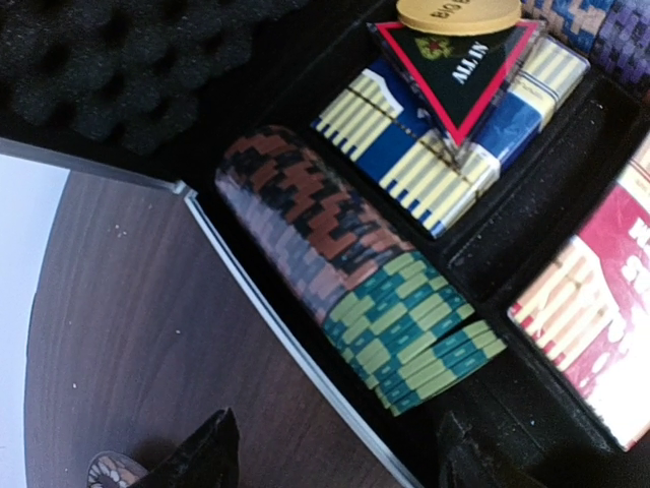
what depth is the blue card box at (418, 181) at
Answer in millimetres.
About 106 millimetres
Which of these is closer to the viewer: pixel (206, 260) or pixel (325, 265)?
Pixel (325, 265)
Estimate how far from the lens pixel (238, 211) is. Answer in millimetres.
About 115 millimetres
